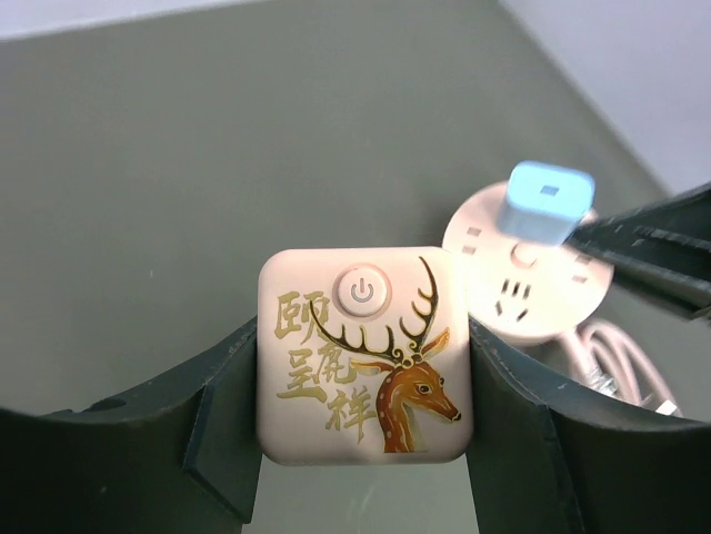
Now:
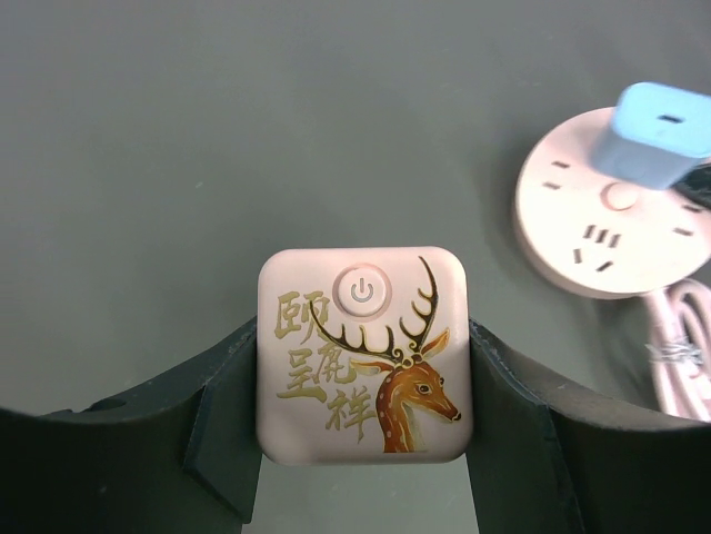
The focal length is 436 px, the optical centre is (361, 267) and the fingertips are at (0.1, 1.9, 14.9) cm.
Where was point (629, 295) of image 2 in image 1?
[547, 338]
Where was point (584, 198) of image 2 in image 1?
[497, 257]
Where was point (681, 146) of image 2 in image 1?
[562, 210]
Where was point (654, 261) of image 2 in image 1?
[562, 306]
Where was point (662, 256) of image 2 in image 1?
[567, 300]
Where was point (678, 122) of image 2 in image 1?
[555, 192]
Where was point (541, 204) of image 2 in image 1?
[463, 265]
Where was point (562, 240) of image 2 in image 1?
[484, 296]
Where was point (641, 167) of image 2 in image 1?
[538, 229]
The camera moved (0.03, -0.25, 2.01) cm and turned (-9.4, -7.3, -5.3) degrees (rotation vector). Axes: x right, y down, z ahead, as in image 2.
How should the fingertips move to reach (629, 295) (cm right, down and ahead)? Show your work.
In image 1: (547, 338)
Lens distortion: small, but there's too little parallax to triangulate reliably
Depth ≈ 21.9 cm
Right of the camera ≈ 13.7 cm
Down from the camera ≈ 1.4 cm
Offset = (right, down, depth) − fingertips = (13.7, 1.4, 21.9) − (0.1, 1.9, 14.9) = (13.6, -0.5, 7.0) cm
Between the fingers? no
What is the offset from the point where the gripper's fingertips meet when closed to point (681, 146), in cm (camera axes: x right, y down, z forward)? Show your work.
In image 1: (562, 210)
Lens distortion: small
Without the rotation = (562, 210) rotated by (9.4, 7.3, 5.3) degrees = (651, 152)
Disparity in x = 651 − 681 = -30 px
Pixels from centre = 651 − 361 = 290 px
Depth = (focal length × move right − pixels from centre × move ahead) / disparity = (436 × 0.03 − 290 × 2.01) / (-30) = (13.08 − 582.9) / (-30) = -569.82 / (-30) = 19.0 cm
Right of the camera ≈ 14.2 cm
Down from the camera ≈ -5.4 cm
Offset = (right, down, depth) − fingertips = (14.2, -5.4, 19.0) − (0.1, 1.9, 14.9) = (14.1, -7.3, 4.1) cm
Between the fingers? no
